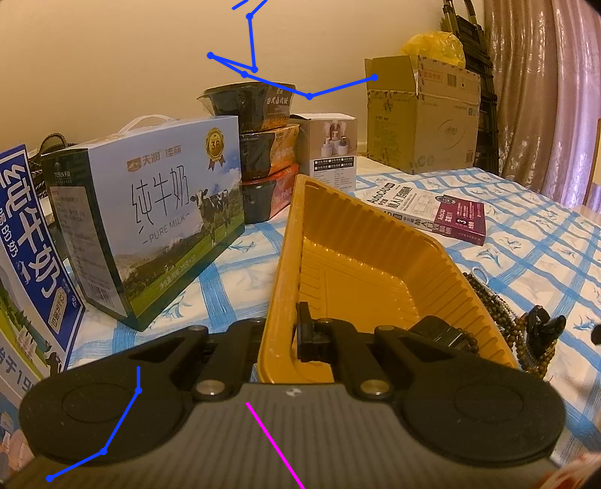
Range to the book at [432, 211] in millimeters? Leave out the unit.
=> 517
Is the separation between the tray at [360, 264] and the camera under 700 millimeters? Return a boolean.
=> True
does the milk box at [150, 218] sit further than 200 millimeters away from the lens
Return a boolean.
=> True
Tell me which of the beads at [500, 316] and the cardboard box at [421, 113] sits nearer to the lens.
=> beads
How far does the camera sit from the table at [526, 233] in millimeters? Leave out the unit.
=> 464
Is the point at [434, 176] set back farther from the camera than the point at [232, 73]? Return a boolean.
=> False
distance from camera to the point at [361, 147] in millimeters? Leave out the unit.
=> 1153
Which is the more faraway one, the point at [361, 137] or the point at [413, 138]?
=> point at [361, 137]
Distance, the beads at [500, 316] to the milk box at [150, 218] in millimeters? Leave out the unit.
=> 420
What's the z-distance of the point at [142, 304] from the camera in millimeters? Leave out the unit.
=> 273
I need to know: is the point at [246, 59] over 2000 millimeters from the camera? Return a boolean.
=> False
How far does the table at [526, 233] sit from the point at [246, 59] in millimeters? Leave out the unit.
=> 1140
